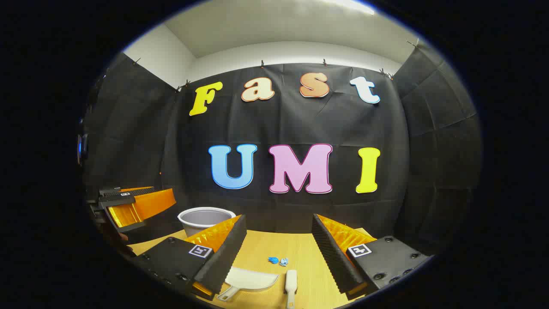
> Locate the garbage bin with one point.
x=206, y=219
